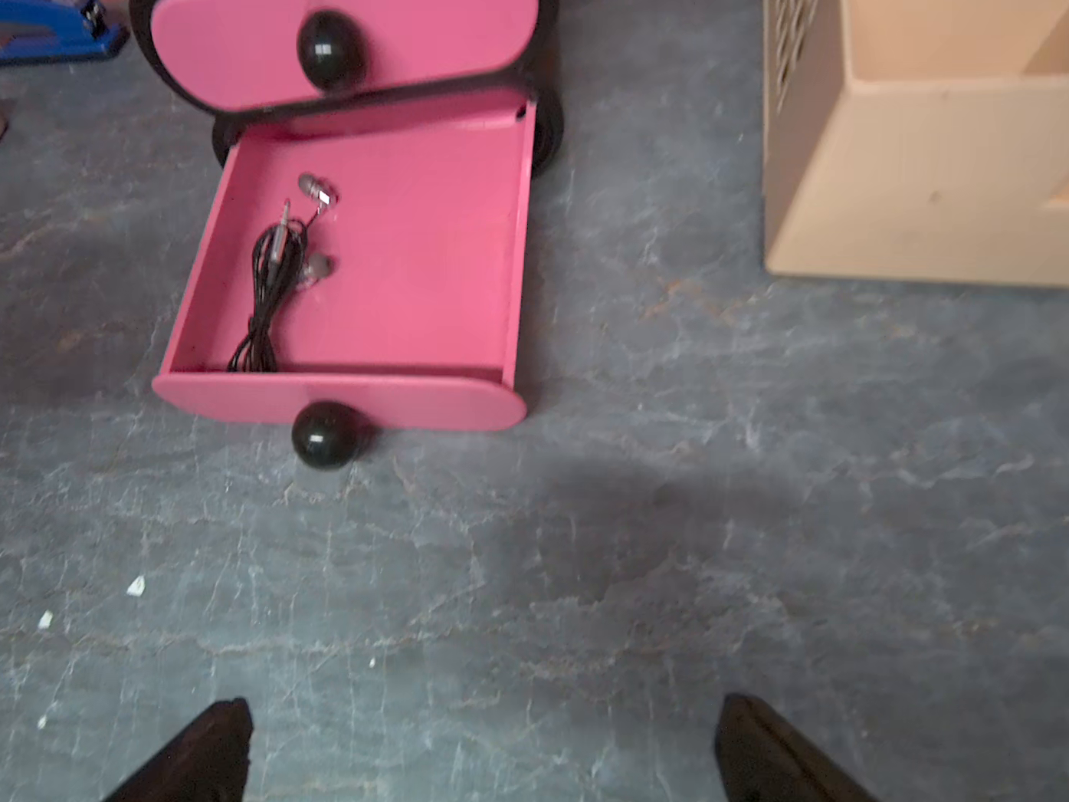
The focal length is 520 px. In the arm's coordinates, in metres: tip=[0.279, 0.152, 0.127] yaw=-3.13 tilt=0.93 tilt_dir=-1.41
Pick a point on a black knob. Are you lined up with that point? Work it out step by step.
Black knob: at (329, 38)
Going straight down, the gripper lands at: (539, 716)
Error right in the picture: about -0.066 m
Error up in the picture: about 0.240 m
Picture right, in the arm's axes = (cos(yaw), sin(yaw)) = (cos(-3.13), sin(-3.13)) = (-1.000, -0.012)
Picture up, in the arm's axes = (-sin(yaw), cos(yaw)) = (0.012, -1.000)
Move = error right * picture right + error up * picture up = -0.066 * (-1.000, -0.012) + 0.240 * (0.012, -1.000) = (0.069, -0.239) m
Target = tip + move = (0.279, 0.152) + (0.069, -0.239) = (0.348, -0.087) m
Distance to move = sqrt(0.069^2 + (-0.239)^2) = 0.249 m
Lined up (within 0.02 m)? 0.249 >= 0.02, so no
